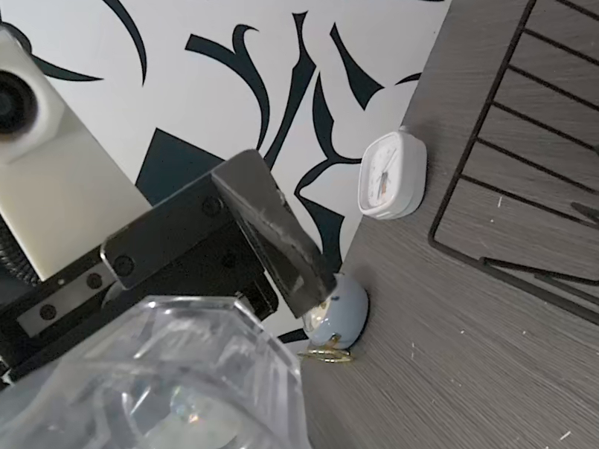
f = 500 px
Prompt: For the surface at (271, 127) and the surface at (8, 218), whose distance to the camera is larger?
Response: surface at (271, 127)

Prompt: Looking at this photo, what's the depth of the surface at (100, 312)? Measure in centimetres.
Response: 19.6

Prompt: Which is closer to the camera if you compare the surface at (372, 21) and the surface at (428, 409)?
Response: surface at (428, 409)

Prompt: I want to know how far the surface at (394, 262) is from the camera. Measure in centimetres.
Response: 59.0

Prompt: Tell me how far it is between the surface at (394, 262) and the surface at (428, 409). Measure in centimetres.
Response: 18.0

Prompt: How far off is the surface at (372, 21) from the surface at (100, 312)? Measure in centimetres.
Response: 63.3

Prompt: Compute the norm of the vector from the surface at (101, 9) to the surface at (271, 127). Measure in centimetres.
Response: 24.3

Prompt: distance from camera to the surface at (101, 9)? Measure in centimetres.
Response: 62.0

